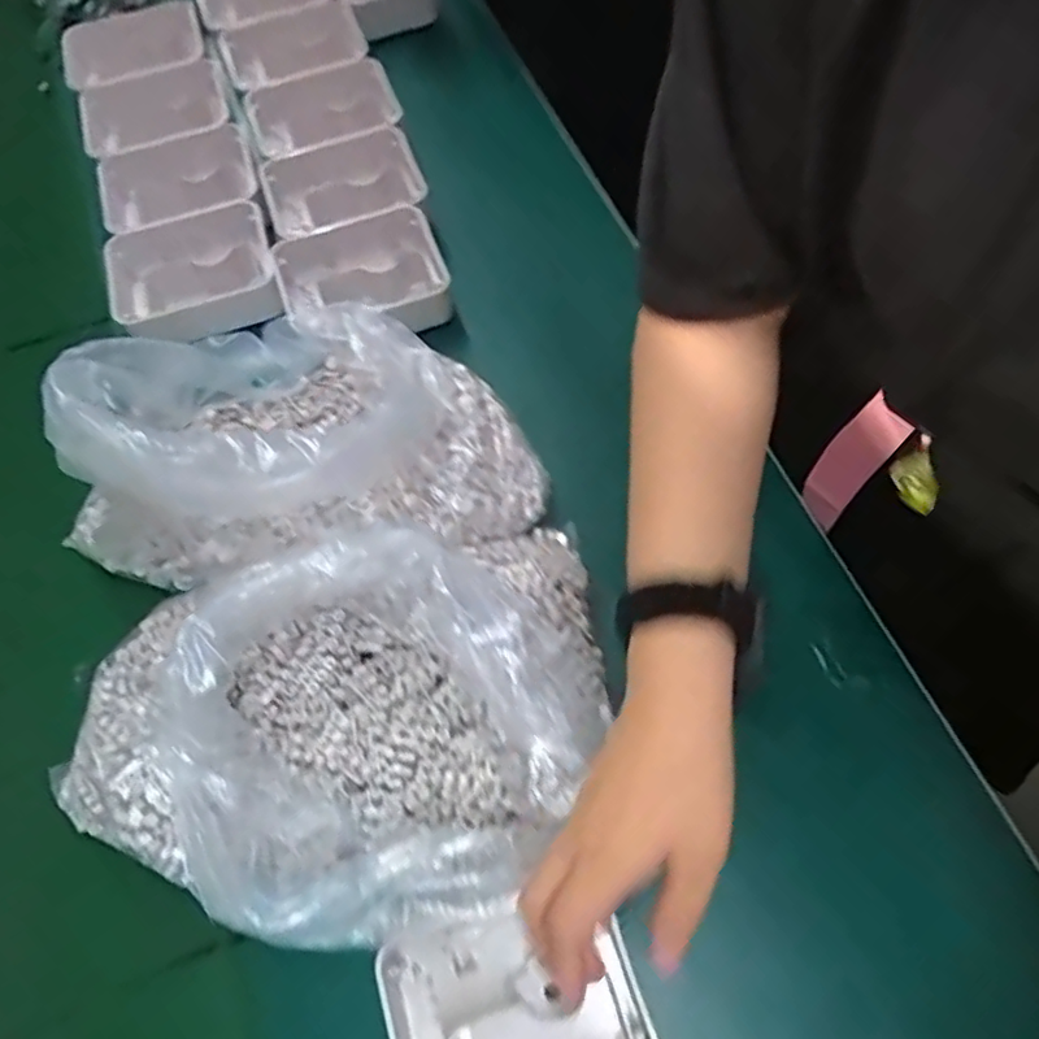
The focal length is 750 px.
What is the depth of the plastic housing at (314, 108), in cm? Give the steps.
Opposite edges: (251, 130), (392, 88)
True size ≈ 13.1 cm
Size in the image = √((392 - 251)² + (130 - 88)²) = 147 px
Distance from the camera = focal length · true size / size in the image = 750 · 13.1 / 147 = 66.8 cm
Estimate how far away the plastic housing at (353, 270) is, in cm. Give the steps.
Opposite edges: (277, 272), (449, 272)
True size ≈ 13.8 cm
Size in the image = 449 - 277 = 172 px
Distance from the camera = focal length · true size / size in the image = 750 · 13.8 / 172 = 60.2 cm
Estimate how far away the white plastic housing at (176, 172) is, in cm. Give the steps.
Opposite edges: (100, 201), (251, 159)
True size ≈ 13.4 cm
Size in the image = √((251 - 100)² + (201 - 159)²) = 157 px
Distance from the camera = focal length · true size / size in the image = 750 · 13.4 / 157 = 64.0 cm
